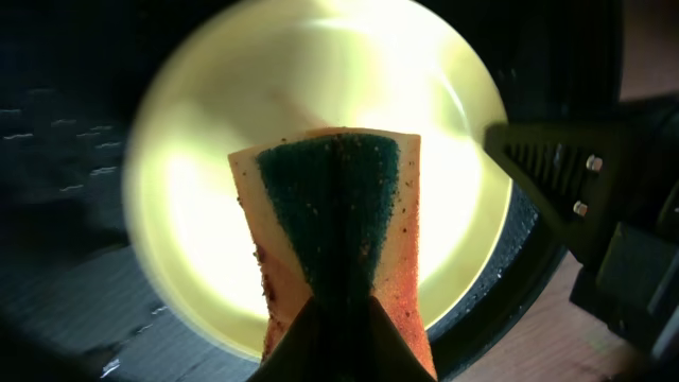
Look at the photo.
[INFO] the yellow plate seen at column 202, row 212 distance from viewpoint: 17 cm.
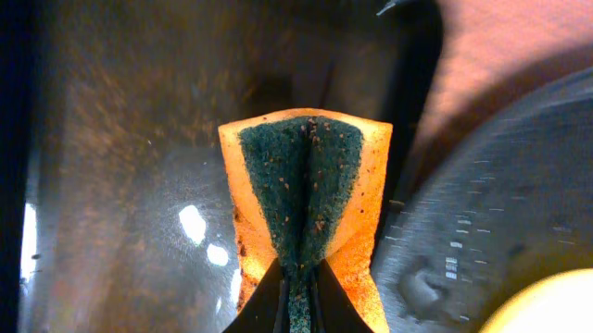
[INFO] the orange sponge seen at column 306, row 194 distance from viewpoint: 9 cm.
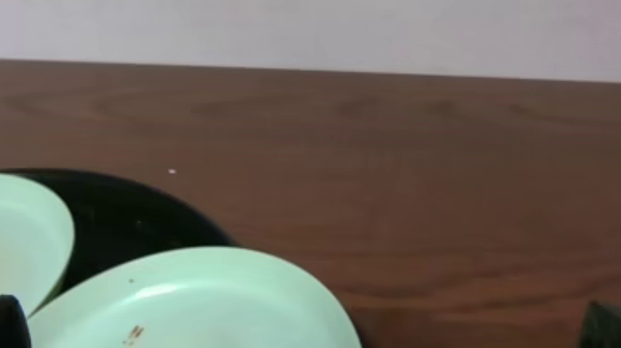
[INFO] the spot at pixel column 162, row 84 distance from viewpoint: 58 cm.
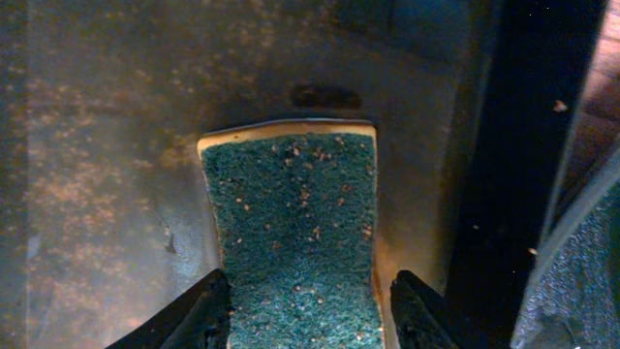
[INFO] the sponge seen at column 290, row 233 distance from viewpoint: 9 cm.
